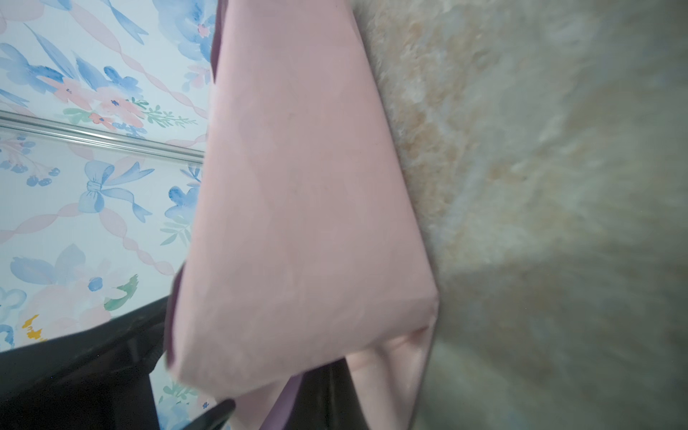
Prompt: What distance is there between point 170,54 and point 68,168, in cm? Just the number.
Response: 43.5

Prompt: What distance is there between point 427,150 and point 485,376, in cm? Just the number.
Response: 6.9

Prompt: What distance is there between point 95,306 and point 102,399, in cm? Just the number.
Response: 62.0

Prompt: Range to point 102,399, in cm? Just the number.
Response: 12.0

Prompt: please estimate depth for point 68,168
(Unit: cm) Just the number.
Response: 63.0

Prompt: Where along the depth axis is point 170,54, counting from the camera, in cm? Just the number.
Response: 48.0

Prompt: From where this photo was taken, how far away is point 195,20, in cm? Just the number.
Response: 42.6

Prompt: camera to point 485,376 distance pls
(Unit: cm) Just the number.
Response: 6.5

